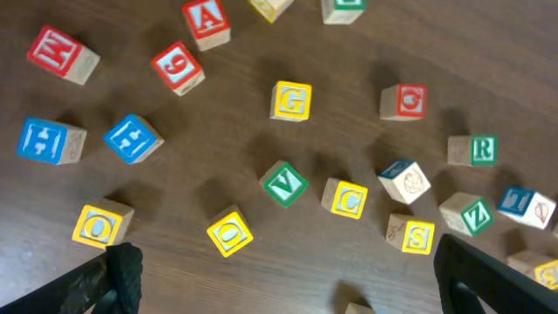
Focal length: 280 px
Which gripper side, left or right, should face away from the red-faced cube at pixel [175, 64] for a sideways push, as the camera sees it?
Answer: Right
Nudge the red-faced cube at pixel [175, 64] a little leftward in the picture: are the yellow cube at pixel [291, 92] and the red-faced cube at pixel [175, 64] then closer together or further apart?
Answer: Further apart
